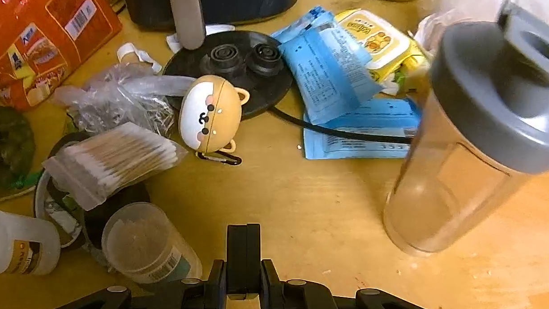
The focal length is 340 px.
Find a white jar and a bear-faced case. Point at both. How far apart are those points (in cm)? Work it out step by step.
White jar: at (17, 241), depth ≈ 22.1 cm
Bear-faced case: at (210, 116), depth ≈ 27.7 cm
Gap across the image ≈ 18.3 cm
Depth gap = 27.7 − 22.1 = 5.6 cm
Straight-line distance = √(gap across the image² + depth gap²) = √(18.3² + 5.6²) = 19.1 cm
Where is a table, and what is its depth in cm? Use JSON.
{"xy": [335, 196], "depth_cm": 28.2}
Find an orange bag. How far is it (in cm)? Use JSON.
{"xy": [22, 8], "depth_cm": 28.2}
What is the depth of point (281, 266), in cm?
25.8
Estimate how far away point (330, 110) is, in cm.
29.8
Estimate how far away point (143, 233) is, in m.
0.198
